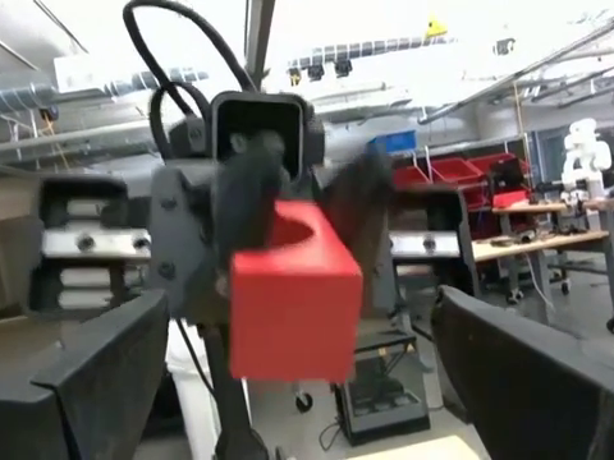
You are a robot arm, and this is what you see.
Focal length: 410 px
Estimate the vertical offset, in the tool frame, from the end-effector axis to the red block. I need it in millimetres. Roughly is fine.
up by 9 millimeters

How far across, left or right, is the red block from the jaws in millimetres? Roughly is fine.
left by 4 millimeters

